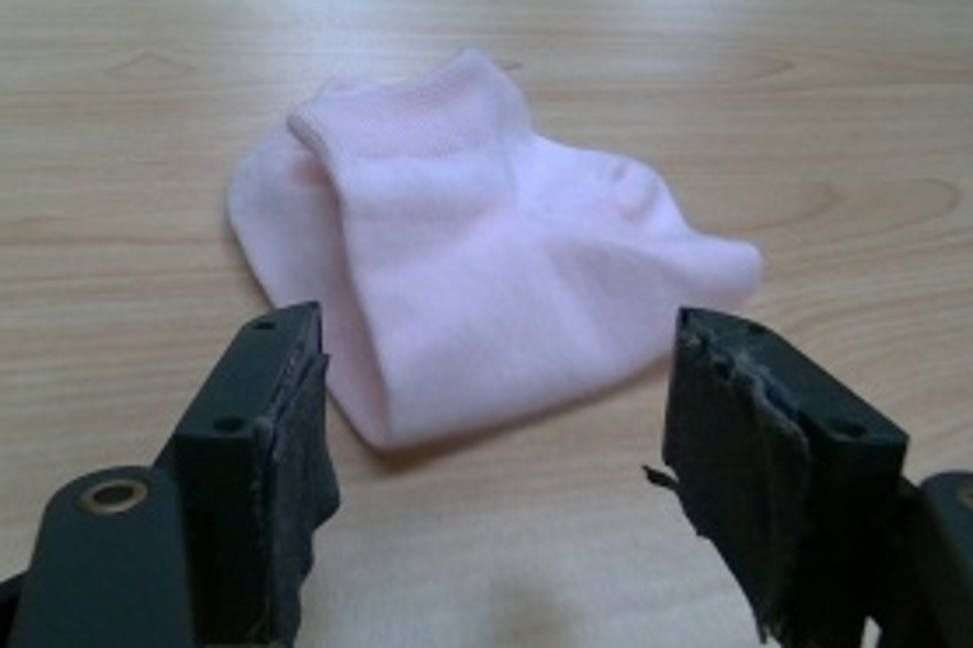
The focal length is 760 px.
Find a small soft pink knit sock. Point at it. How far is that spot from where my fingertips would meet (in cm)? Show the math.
Where the fingertips would meet: at (488, 404), depth ≈ 11.4 cm
Small soft pink knit sock: at (498, 257), depth ≈ 14.4 cm
Forward = object depth - fingertip depth = 14.4 - 11.4 = 3.0 cm
Right of the fingertips ≈ 0.5 cm
Down from the fingertips ≈ -2.6 cm
Total distance = √(forward² + right² + down²) = √(3.0² + 0.5² + (-2.6)²) = 4.0 cm
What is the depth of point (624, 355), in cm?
14.7
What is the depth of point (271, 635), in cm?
7.8
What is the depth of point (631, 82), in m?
0.226
